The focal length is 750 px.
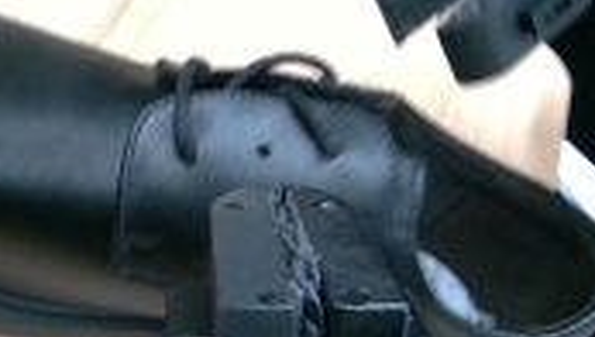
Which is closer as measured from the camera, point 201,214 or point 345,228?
point 345,228

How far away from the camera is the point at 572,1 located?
205 mm

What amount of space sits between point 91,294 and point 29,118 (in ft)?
0.165

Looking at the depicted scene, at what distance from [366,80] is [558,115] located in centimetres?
15.9

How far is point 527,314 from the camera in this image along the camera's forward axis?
0.762 feet

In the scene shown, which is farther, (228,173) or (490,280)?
(490,280)

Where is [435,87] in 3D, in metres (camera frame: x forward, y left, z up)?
(0.425, -0.073, 0.043)

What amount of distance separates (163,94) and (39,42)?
39 mm

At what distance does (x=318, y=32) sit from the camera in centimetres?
39.1

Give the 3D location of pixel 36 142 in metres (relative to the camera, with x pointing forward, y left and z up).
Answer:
(0.182, 0.066, 0.007)

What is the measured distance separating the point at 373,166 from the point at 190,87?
49 mm

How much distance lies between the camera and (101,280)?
193mm

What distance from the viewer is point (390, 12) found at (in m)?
0.225

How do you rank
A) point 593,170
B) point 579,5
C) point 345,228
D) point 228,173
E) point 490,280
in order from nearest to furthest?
point 345,228 → point 228,173 → point 579,5 → point 490,280 → point 593,170

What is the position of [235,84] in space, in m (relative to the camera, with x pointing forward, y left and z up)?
(0.189, 0.016, 0.021)

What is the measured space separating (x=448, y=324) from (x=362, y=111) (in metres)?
0.059

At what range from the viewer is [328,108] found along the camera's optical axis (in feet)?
0.623

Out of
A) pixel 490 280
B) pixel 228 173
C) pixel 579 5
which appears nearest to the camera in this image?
pixel 228 173

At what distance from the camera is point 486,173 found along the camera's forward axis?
236 mm

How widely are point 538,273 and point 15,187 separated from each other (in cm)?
15.6

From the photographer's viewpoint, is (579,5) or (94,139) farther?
(579,5)

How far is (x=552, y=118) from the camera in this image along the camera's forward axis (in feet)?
1.579

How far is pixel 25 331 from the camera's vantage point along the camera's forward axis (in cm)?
21.2
